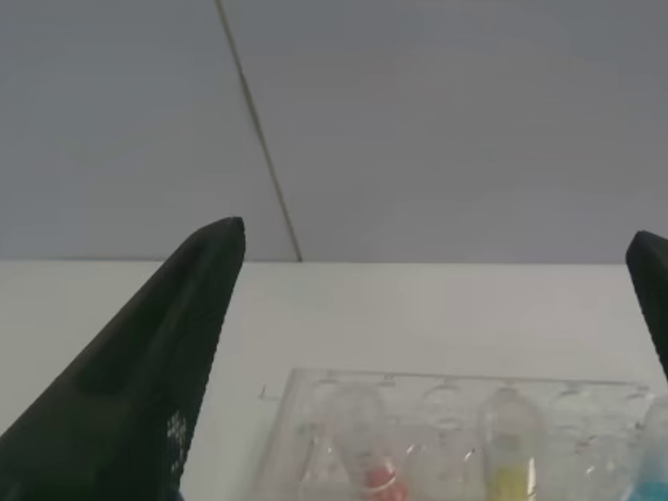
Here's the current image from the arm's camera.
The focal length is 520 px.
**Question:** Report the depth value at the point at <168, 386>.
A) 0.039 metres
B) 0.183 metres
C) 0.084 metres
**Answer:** C)

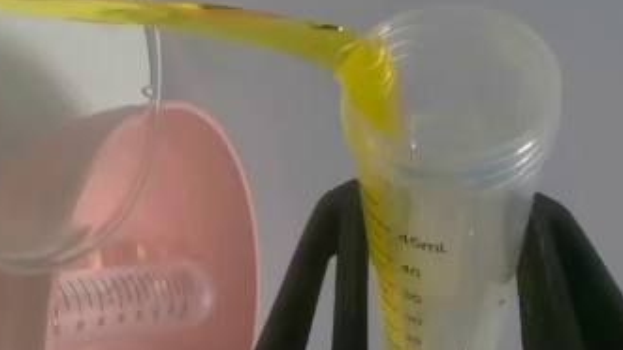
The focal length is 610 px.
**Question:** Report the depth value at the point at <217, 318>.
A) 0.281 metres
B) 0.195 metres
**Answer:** A)

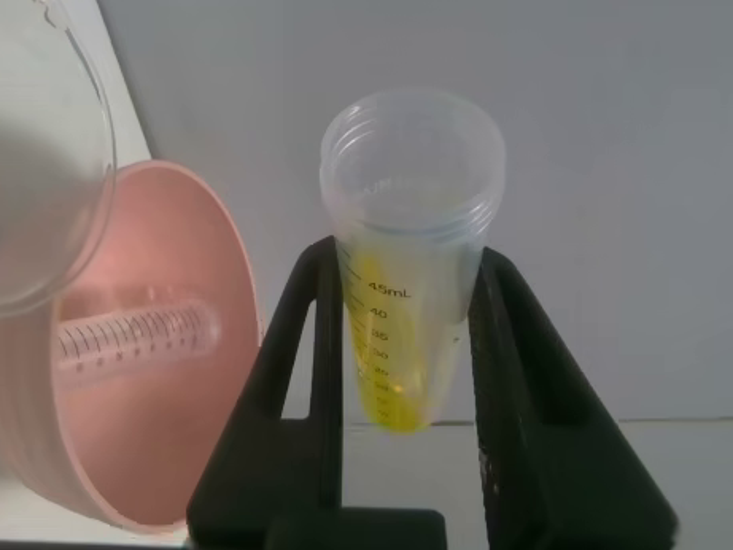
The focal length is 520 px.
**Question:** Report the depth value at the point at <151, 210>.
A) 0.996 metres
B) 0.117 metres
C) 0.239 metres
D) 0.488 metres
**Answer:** C)

